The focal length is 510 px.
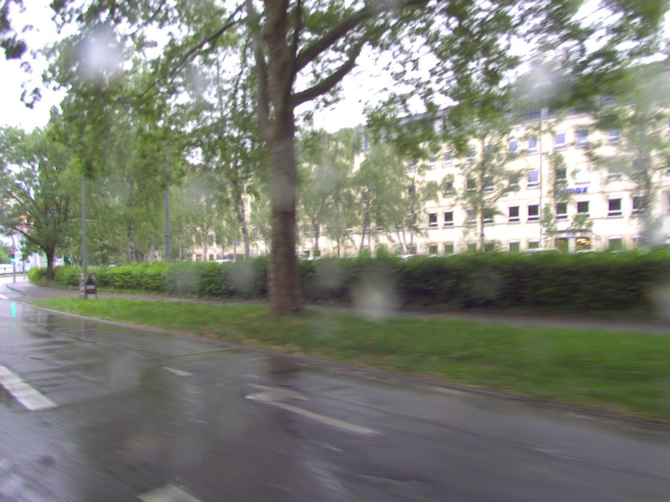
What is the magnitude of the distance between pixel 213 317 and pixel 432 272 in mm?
6417

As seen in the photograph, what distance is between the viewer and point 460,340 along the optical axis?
9068 mm

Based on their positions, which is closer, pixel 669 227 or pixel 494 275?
pixel 494 275

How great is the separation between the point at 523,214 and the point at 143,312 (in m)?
49.1

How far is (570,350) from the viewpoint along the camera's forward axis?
7904 mm

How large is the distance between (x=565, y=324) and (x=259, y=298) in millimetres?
11848

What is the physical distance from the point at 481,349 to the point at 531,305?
5.68 m

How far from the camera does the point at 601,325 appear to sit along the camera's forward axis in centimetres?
1099

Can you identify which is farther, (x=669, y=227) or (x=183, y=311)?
(x=669, y=227)

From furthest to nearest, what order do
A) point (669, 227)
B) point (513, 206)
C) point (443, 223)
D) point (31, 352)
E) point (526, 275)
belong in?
point (443, 223) → point (513, 206) → point (669, 227) → point (526, 275) → point (31, 352)

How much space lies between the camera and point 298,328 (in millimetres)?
11077

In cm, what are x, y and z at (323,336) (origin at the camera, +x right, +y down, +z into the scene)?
(-23, 171, 1033)

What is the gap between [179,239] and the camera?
5055 cm

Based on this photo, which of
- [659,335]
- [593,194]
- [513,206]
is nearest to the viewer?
[659,335]

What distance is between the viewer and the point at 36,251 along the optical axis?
148 feet

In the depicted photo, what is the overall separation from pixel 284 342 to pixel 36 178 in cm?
3940

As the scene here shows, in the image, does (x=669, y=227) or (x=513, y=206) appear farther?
(x=513, y=206)

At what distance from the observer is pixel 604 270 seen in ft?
39.4

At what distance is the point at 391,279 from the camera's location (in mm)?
15761

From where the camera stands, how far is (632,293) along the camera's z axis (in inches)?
474

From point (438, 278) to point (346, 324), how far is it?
4553 mm

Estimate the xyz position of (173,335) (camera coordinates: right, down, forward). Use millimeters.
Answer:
(-3858, 1975, 12052)

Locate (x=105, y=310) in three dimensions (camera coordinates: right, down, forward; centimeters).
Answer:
(-779, 199, 1703)
